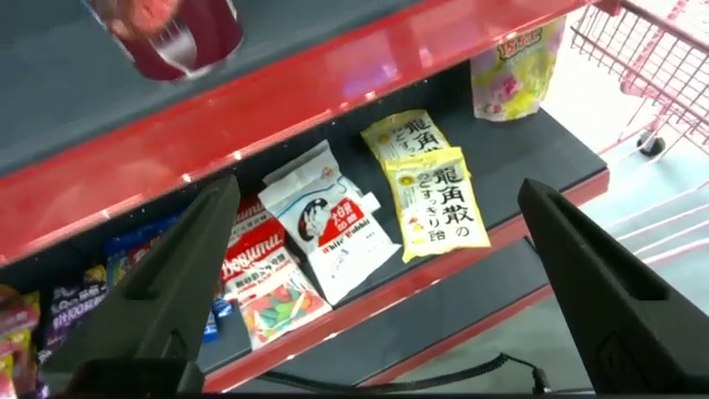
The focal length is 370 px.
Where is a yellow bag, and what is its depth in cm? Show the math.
Pixel: (441, 225)
Edges: (397, 211), (473, 196)
Apparent span = √((473 − 397)² + (211 − 196)²) = 77 px
Actual span ≈ 12.2 cm
Depth = focal length × actual span / apparent span = 370 × 12.2 / 77 = 58.6 cm
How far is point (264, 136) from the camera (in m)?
0.21
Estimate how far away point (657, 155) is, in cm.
113.2
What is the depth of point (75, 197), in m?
0.20
